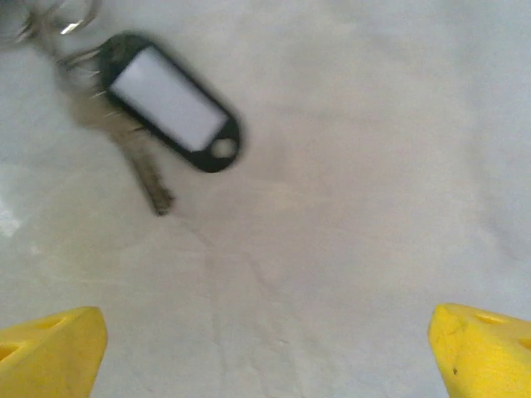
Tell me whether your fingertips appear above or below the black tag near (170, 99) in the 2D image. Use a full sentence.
In the 2D image, the fingertips are below the black tag near (170, 99).
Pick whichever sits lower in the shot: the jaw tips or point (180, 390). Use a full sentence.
In the shot, point (180, 390) appears lower than the jaw tips.
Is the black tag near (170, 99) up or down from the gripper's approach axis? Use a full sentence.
To aim directly at the black tag near (170, 99), the end effector must shift, in its own frame, up.
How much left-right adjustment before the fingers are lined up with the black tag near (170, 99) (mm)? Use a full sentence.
The lateral shift required before the jaws line up with the black tag near (170, 99) is 29 mm to the left.
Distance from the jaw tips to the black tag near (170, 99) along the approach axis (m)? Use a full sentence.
For the fingertips to be even with the black tag near (170, 99), the arm must advance 0.033 m.
